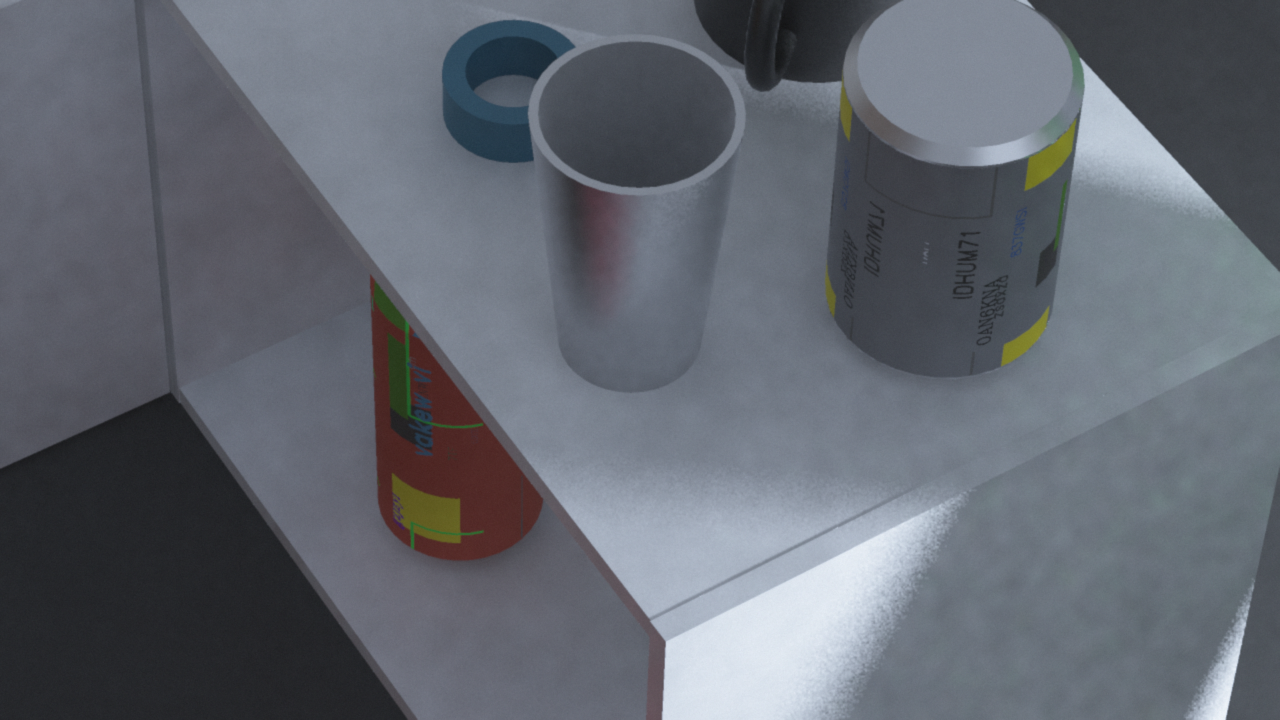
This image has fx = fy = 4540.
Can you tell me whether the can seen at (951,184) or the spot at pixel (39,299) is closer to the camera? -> The can seen at (951,184) sits closer.
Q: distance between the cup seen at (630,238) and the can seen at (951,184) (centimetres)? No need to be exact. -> It comes to 10 centimeters.
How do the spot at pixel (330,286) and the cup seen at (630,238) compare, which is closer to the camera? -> The cup seen at (630,238) is nearer.
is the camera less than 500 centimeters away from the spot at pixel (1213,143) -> Yes
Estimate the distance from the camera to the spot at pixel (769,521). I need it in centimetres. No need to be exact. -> 141 centimeters from the camera.
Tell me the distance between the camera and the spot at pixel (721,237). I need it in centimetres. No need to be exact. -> Maybe 141 centimeters.
